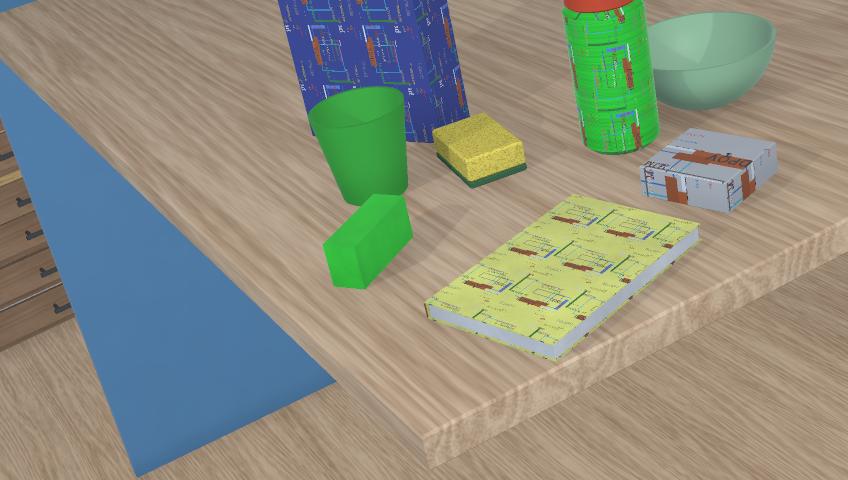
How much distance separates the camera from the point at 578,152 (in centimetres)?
122.7

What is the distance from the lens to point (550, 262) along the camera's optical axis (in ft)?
3.401

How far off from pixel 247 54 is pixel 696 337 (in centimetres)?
114.3

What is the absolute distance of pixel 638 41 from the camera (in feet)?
3.802

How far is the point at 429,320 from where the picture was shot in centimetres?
102.7

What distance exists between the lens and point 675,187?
43.39 inches

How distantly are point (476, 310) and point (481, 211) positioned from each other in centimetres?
18.4

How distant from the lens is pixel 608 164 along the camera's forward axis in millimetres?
1195

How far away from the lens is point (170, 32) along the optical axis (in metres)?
1.774

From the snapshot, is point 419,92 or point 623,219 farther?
point 419,92

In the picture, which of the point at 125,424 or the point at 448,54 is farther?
the point at 125,424

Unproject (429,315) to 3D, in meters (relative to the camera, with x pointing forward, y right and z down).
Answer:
(1.028, 0.004, 0.057)

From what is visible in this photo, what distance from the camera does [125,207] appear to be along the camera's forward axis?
7.294ft

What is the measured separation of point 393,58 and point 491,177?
162 mm

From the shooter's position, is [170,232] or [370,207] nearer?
[370,207]

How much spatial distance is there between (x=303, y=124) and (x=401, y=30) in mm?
202

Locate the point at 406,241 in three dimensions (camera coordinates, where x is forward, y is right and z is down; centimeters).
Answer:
(113.9, -1.5, 0.1)
